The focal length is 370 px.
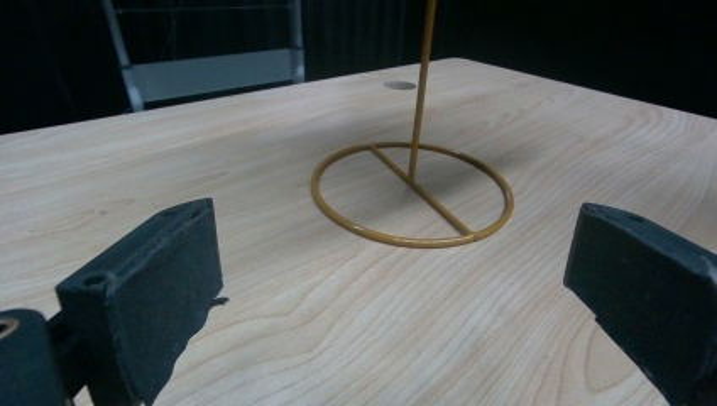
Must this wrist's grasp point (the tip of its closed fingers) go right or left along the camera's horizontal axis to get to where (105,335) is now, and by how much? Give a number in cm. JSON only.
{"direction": "left", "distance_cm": 5.0}

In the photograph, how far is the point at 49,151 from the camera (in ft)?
1.093

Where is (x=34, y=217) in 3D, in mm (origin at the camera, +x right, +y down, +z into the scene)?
(-219, 10, 247)

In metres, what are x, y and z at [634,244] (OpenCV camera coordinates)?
(0.056, 0.008, 0.073)

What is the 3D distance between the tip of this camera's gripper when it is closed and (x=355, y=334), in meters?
0.087

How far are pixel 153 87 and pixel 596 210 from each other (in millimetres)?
1721

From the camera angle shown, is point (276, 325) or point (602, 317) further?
point (276, 325)

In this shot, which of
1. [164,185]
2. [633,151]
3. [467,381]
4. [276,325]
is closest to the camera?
[467,381]

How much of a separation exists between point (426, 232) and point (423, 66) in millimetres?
113

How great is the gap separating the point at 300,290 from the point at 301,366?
0.046 meters

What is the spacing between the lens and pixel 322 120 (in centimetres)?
41.8

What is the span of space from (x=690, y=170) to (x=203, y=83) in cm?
168.8

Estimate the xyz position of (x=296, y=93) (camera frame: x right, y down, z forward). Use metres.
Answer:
(-0.082, -0.148, 0.498)

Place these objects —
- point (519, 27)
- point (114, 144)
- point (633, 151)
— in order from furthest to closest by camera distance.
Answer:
point (519, 27), point (633, 151), point (114, 144)

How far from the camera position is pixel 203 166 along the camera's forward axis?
31.5 cm

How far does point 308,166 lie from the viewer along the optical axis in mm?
322

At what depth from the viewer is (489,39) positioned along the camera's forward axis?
1513 millimetres

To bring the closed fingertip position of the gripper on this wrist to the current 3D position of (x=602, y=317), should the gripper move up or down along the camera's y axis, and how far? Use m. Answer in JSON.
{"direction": "down", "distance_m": 0.019}

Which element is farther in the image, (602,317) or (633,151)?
(633,151)

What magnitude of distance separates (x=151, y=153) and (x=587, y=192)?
38.4cm

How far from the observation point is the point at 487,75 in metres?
0.618

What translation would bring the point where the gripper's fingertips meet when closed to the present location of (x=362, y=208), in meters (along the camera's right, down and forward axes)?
(-0.006, -0.002, 0.156)

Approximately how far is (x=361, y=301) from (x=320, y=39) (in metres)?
2.350

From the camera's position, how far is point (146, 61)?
154.8 cm

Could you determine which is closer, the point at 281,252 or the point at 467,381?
the point at 467,381

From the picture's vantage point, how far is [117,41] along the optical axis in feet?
4.319

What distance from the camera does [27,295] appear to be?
0.190 metres
